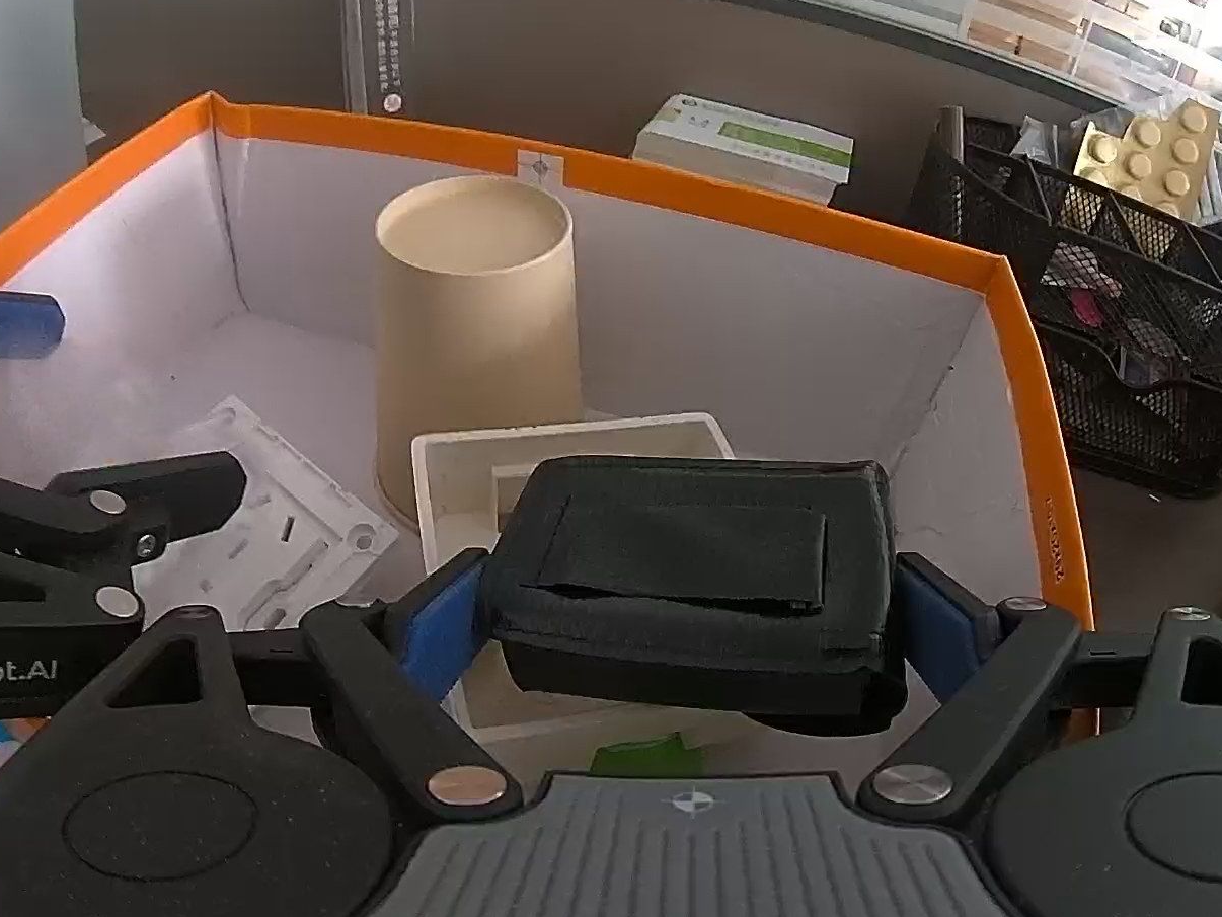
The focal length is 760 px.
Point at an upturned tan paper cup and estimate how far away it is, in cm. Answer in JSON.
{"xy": [477, 340], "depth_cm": 18.8}
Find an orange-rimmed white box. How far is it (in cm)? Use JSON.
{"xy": [1028, 365], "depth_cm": 17.5}
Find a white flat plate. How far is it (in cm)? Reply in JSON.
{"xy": [280, 533], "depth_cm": 18.0}
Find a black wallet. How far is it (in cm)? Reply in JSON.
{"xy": [705, 574], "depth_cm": 12.3}
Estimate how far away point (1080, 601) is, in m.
0.121
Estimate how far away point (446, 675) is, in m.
0.104
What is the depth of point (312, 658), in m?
0.078
